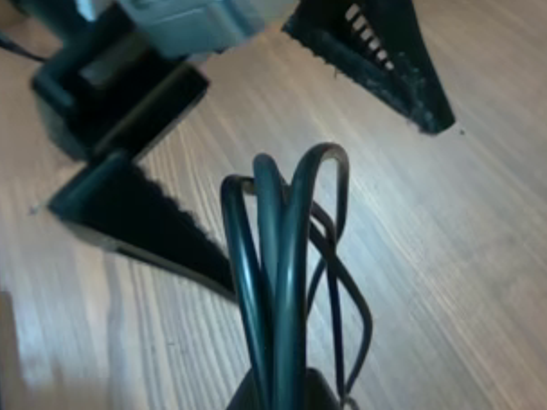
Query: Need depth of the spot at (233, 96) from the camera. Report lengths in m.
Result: 0.669
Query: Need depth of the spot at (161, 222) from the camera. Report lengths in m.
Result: 0.158
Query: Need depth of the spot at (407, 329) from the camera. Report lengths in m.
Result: 0.468
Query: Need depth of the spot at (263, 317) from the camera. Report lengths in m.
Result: 0.081
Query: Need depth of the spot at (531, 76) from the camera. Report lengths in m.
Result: 0.617
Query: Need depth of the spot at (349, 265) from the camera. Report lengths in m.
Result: 0.514
